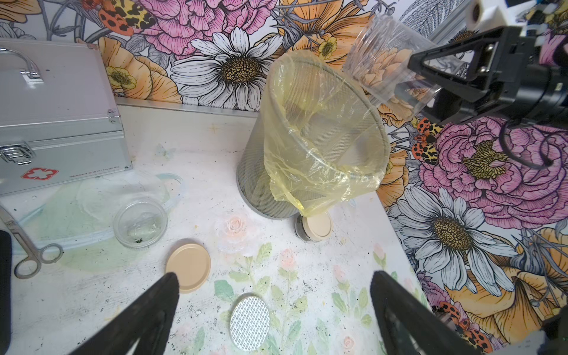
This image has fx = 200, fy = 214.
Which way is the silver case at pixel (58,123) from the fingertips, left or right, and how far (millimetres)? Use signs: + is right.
-302

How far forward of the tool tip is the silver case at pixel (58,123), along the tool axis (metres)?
0.210

